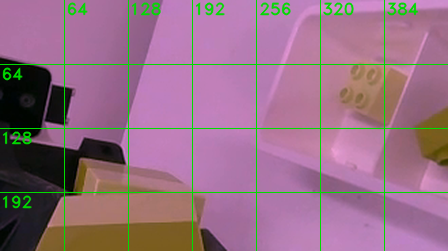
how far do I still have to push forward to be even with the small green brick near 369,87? 168mm
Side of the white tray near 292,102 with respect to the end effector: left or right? right
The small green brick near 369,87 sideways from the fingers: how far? right 140mm
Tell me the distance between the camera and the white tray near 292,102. 356mm
